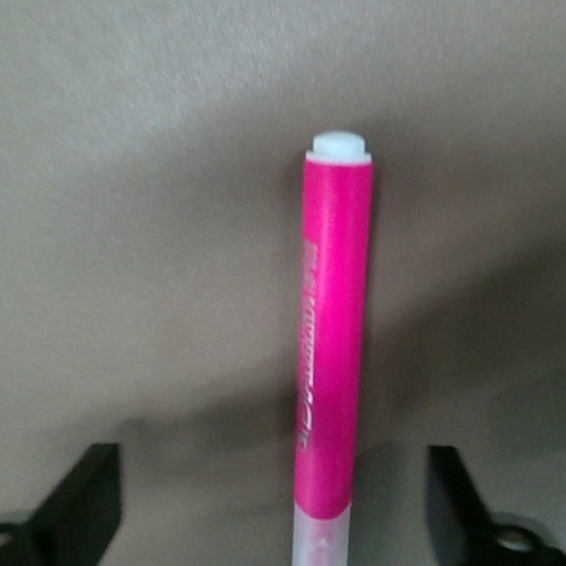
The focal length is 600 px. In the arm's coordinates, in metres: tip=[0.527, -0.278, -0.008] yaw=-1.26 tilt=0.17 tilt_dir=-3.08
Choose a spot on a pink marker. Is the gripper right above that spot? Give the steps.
Pink marker: at (340, 164)
Going straight down, the gripper lands at: (274, 465)
Gap right in the picture ≈ 0.019 m
Gap up in the picture ≈ 0.084 m
Picture right, in the arm's axes = (cos(yaw), sin(yaw)) = (cos(-1.26), sin(-1.26)) = (0.306, -0.952)
Picture up, in the arm's axes = (-sin(yaw), cos(yaw)) = (0.952, 0.306)
Move = gap right × picture right + gap up × picture up = 0.019 × (0.306, -0.952) + 0.084 × (0.952, 0.306) = (0.086, 0.008) m
New position = tip + move = (0.527, -0.278) + (0.086, 0.008) = (0.613, -0.270) m
Length of the move = √(0.086² + 0.008²) = 0.086 m
Lined up (within 0.02 m)? 0.086 ≥ 0.02, so no
